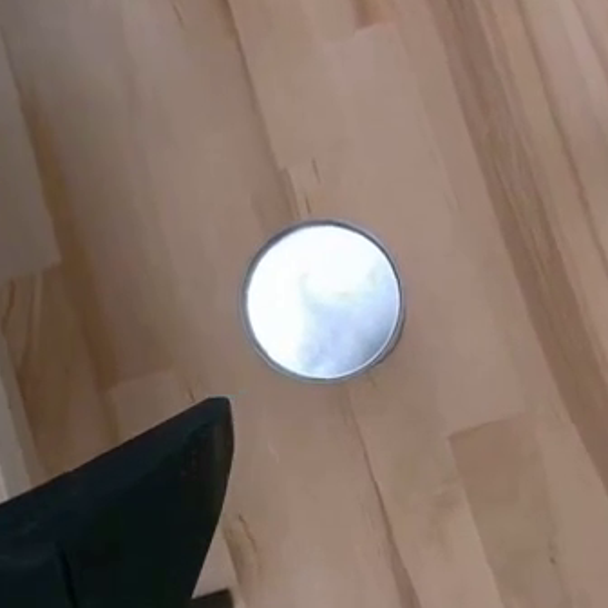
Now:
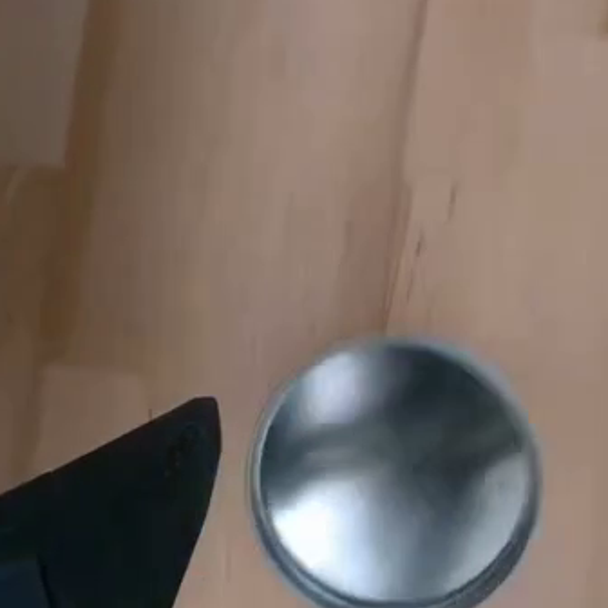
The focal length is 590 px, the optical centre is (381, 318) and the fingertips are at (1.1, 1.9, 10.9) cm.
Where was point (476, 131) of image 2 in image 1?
[311, 119]
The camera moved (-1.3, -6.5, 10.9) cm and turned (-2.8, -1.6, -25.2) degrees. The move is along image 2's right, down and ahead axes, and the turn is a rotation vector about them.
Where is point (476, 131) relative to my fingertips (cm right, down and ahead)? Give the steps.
Same point in image 1: (311, 119)
Lens distortion: small
With the camera's turn undone = (311, 119) rotated by (2.8, 1.6, 25.2) degrees = (425, 80)
Shift in x = 425 - 476 = -51 px
Pixels from centre = 425 - 381 = 44 px
Depth = (focal length * move right - pixels from centre * move ahead) / shift = (590 * (-1.3) - 44 * 10.9) / (-51) = (-767 - 479.6) / (-51) = -1246.6 / (-51) = 24.4 cm
Right of the camera = (x - centre x) * depth / focal length = (476 - 381) * 24.4 / 590 = 3.9 cm
Down from the camera = (y - centre y) * depth / focal length = (131 - 318) * 24.4 / 590 = -7.7 cm
From the fingertips = (right, down, depth) - fingertips = (3.9, -7.7, 24.4) - (1.1, 1.9, 10.9) = (2.8, -9.6, 13.5) cm
Would closing now pinch that exact spot? no
